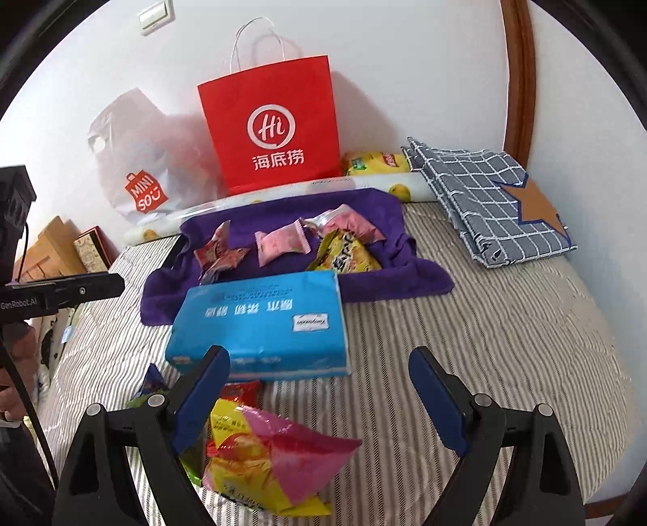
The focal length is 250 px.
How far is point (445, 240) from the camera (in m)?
0.332
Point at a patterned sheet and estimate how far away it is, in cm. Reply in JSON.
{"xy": [524, 335], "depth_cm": 20.1}
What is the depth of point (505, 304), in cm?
23.4
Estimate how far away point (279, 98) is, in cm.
32.5
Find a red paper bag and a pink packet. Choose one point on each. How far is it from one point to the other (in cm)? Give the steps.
Red paper bag: at (270, 117), depth: about 35.2 cm
Pink packet: at (290, 238), depth: about 33.2 cm
Gap in the image plane: about 22.5 cm
Depth gap = 35.2 - 33.2 = 2.0 cm
Straight-line distance = sqrt(gap in the image plane^2 + depth gap^2) = sqrt(22.5^2 + 2.0^2) = 22.6 cm
